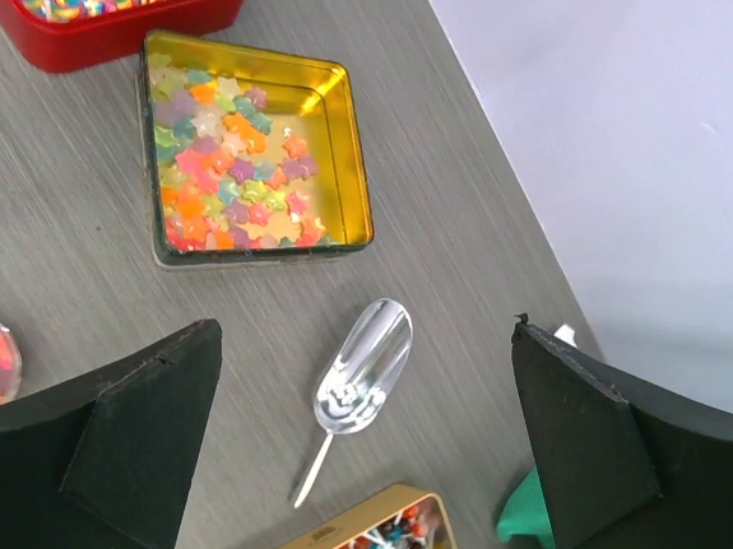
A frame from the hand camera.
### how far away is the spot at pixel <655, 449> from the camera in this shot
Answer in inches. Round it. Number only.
3

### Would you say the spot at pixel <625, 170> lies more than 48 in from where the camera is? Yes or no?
no

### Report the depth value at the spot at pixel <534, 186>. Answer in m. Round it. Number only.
0.61

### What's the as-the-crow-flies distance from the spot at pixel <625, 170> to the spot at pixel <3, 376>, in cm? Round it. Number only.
56

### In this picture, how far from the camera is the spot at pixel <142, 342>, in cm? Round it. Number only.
37

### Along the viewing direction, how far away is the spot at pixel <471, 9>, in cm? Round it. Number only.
57

